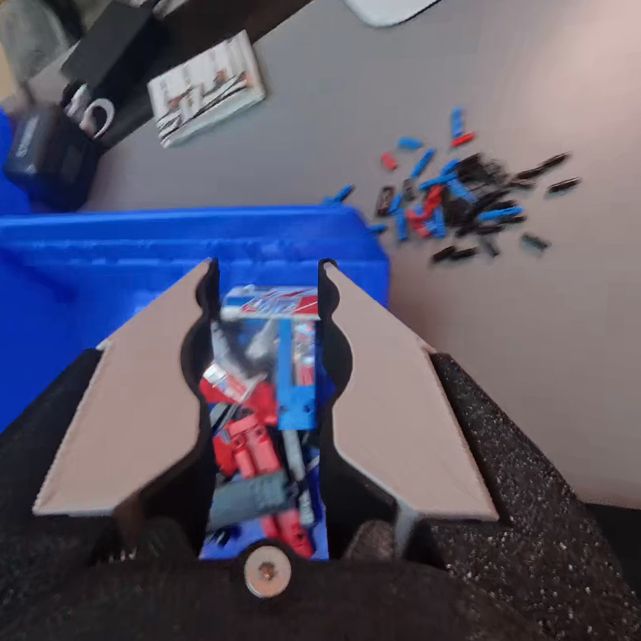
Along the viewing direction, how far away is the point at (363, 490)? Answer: Approx. 71 millimetres
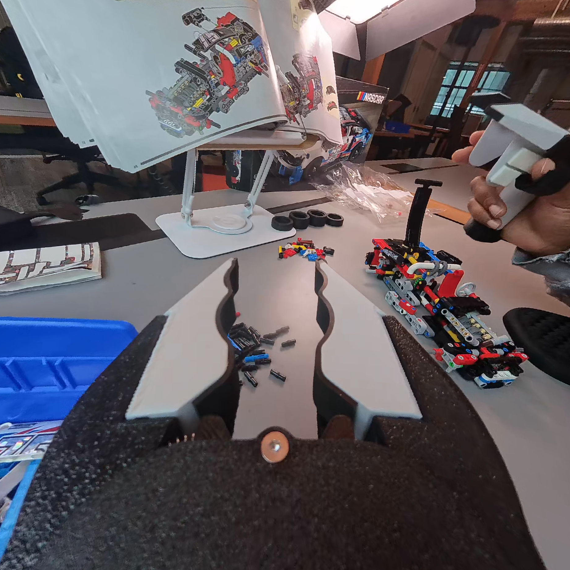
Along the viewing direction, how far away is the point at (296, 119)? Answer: Approx. 385 millimetres
